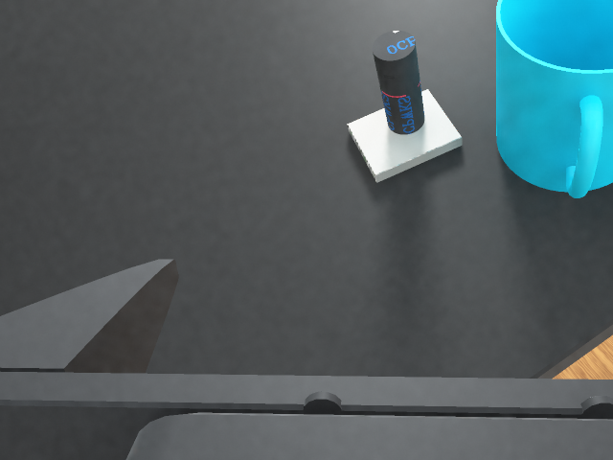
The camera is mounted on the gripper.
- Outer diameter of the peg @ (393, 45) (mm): 27
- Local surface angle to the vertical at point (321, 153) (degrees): 90
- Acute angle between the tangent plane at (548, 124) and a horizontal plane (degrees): 89
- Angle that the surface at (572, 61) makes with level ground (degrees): 89
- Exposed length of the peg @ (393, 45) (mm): 67
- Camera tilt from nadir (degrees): 35
